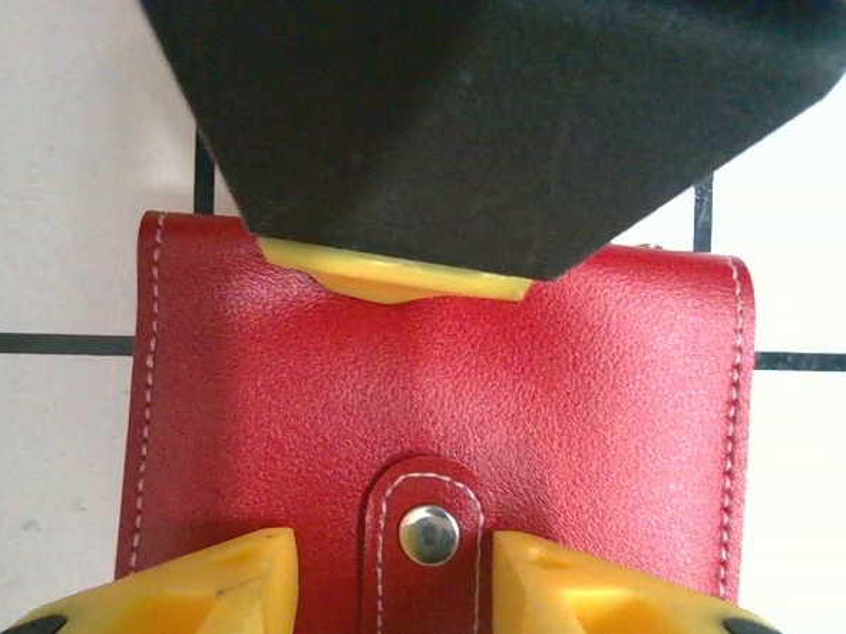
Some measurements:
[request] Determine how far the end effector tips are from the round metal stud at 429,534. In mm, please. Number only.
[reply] 8
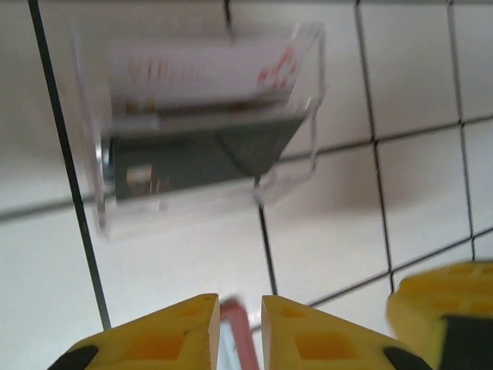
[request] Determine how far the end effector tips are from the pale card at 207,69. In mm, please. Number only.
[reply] 96
